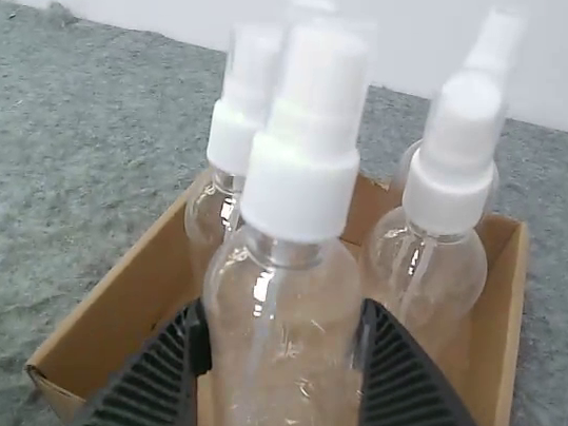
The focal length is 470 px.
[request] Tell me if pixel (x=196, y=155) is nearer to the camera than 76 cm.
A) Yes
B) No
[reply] A) Yes
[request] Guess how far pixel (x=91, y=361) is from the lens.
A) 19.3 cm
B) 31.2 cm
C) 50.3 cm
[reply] A) 19.3 cm
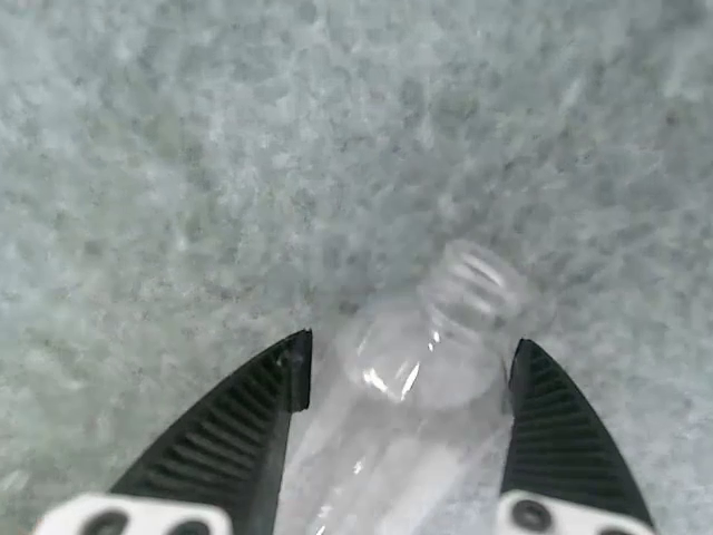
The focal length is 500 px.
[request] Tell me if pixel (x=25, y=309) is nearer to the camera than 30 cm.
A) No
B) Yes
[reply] B) Yes
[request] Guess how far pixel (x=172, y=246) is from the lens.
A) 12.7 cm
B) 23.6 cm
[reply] A) 12.7 cm
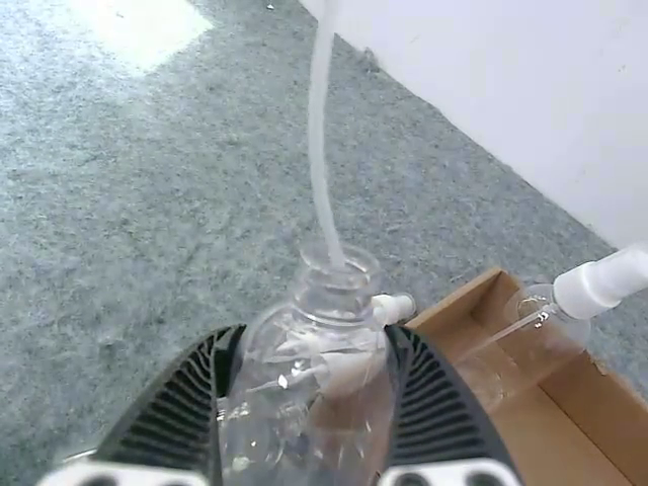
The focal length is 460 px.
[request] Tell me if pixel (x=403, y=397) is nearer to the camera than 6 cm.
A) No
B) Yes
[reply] A) No
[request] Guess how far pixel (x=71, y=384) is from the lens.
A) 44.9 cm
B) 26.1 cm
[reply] B) 26.1 cm
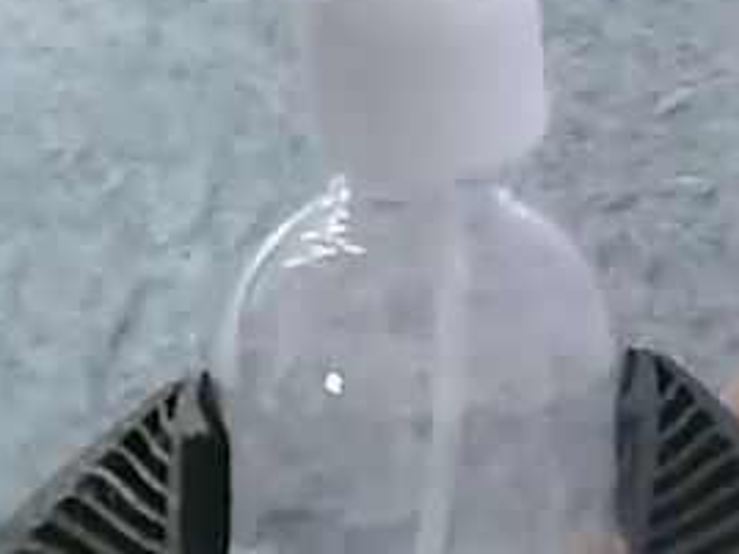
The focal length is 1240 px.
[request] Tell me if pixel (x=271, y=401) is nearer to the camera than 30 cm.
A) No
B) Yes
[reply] B) Yes
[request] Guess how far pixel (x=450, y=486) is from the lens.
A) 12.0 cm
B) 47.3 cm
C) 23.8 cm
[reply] A) 12.0 cm
